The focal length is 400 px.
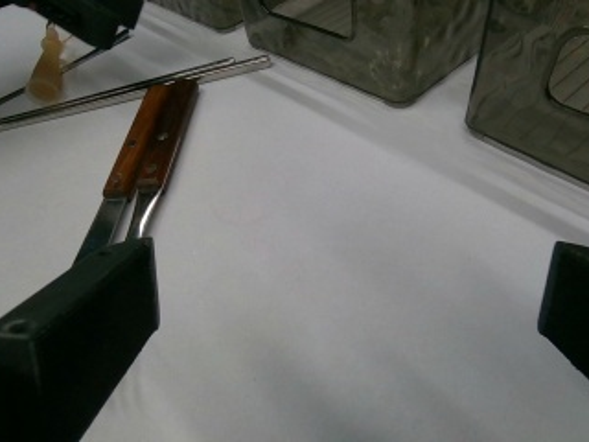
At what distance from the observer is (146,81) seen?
28.5cm

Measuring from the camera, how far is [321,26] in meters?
0.26

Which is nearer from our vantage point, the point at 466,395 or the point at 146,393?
the point at 466,395

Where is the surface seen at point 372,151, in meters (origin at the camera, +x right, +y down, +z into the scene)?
(0.040, -0.035, 0.204)

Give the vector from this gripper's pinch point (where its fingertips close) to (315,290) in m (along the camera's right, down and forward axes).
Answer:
(-0.004, 0.021, 0.047)

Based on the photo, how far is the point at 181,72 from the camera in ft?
0.95

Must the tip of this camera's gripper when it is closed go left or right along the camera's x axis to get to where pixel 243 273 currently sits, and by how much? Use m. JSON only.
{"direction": "left", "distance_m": 0.034}

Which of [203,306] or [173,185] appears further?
[173,185]

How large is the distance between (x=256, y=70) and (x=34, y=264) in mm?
179

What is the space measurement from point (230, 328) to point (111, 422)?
1.99 inches

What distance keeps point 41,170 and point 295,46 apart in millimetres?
175

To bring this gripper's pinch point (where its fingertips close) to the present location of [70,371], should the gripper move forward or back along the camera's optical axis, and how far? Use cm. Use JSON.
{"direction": "back", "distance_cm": 4.7}

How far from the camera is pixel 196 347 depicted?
6.01 inches

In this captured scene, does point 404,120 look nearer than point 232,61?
Yes

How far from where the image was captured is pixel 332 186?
19.3 centimetres

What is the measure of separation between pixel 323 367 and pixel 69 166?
196mm

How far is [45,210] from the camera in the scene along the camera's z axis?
22.1 centimetres

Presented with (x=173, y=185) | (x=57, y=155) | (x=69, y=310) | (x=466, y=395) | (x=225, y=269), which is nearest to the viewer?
(x=69, y=310)

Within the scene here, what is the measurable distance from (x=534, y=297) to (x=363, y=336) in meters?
0.06

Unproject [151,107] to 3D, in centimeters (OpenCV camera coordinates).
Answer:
(-8.7, -6.9, 24.8)

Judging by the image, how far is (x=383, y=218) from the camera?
0.18 m

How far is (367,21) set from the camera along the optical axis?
0.20 m

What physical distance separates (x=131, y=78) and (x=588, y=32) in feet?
0.92

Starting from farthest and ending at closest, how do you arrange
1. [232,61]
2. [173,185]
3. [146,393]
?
1. [232,61]
2. [173,185]
3. [146,393]

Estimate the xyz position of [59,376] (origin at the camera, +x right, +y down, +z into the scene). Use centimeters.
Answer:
(-3.6, 2.4, 6.3)

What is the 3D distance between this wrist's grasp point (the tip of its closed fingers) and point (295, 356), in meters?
0.05

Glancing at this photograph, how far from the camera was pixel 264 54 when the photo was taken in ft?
0.95
